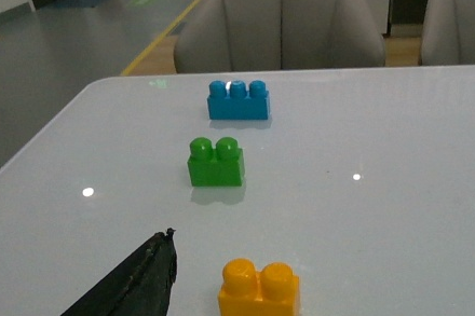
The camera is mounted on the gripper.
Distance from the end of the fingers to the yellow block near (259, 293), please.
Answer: 10.9 in
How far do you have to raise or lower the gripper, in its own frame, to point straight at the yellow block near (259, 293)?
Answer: down 8.6 in
